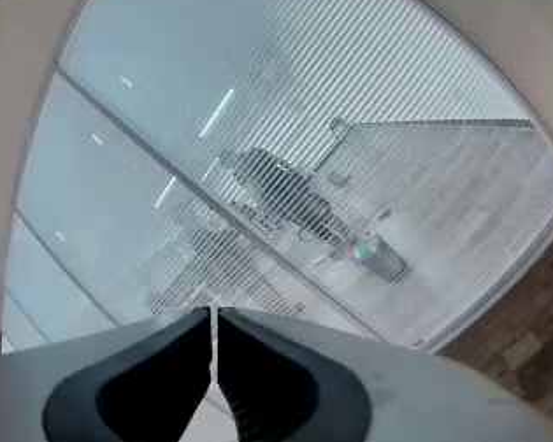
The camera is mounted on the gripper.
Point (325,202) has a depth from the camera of 91.6 cm.
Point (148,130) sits 87.8 cm from the camera.
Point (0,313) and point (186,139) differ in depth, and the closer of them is point (186,139).
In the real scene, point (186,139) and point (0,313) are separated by 244.6 cm, point to point.
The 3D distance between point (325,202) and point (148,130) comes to 70.3 cm.
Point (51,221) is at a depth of 111.4 cm.
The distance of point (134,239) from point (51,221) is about 58.0 cm.
